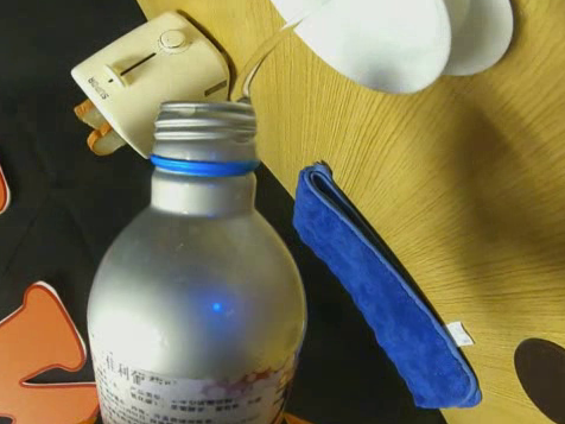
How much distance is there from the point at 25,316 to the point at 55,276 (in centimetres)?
8.6

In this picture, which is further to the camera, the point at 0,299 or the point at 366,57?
the point at 0,299

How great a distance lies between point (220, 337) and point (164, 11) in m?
0.515

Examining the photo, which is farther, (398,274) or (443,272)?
(398,274)

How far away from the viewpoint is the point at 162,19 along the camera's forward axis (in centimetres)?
38.9

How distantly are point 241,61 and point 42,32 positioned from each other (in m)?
0.354

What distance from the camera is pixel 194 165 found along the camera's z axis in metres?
0.080

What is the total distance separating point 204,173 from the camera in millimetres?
81

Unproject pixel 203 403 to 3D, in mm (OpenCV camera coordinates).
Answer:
(-16, 49, 74)

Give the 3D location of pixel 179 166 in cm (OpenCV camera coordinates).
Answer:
(-2.2, -1.2, 8.0)

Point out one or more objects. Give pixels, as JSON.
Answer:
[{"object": "silver water bottle", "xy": [195, 303]}, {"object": "round dark coaster", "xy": [556, 383]}]

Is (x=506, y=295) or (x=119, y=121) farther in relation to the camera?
(x=119, y=121)

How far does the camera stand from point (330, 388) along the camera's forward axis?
0.462m

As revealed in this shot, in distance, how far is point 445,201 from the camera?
0.783ft

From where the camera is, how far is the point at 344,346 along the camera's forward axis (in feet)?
1.599

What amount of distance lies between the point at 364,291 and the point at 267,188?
24.7 centimetres

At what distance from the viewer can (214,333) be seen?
7.3cm

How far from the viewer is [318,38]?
0.138m
